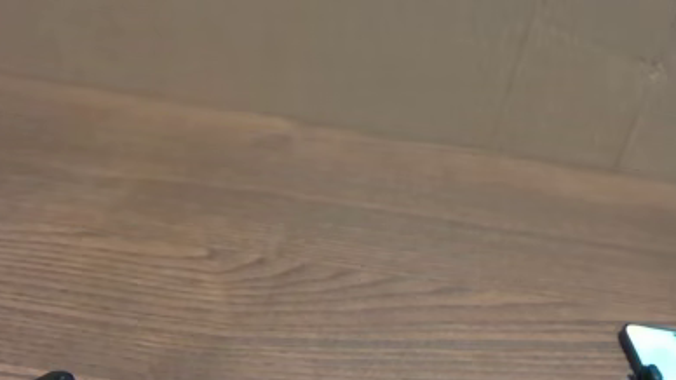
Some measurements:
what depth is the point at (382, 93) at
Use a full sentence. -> Along the camera's viewing axis, the point at (382, 93) is 60.7 centimeters out.
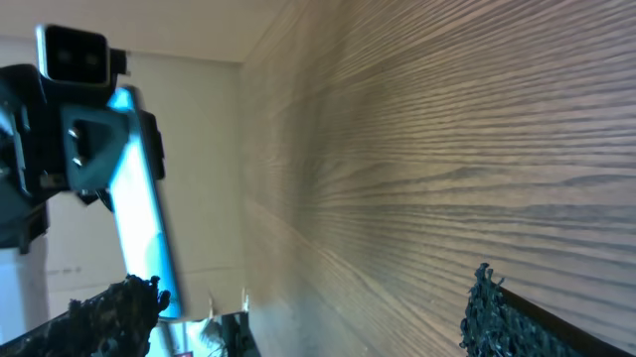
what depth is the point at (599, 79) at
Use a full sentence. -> Along the camera's viewing axis, the point at (599, 79) is 14.4 centimeters out.
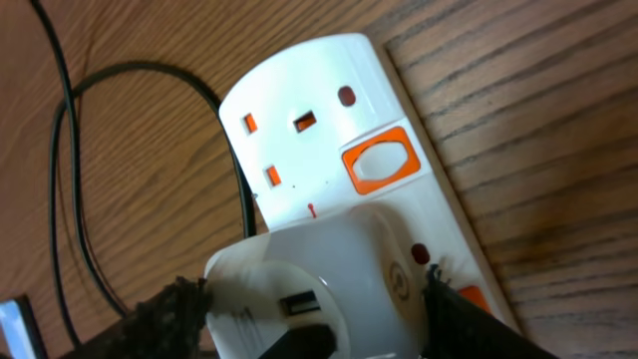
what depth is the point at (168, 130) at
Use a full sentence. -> Along the camera's viewing axis, the point at (168, 130) is 18.8 centimeters out.
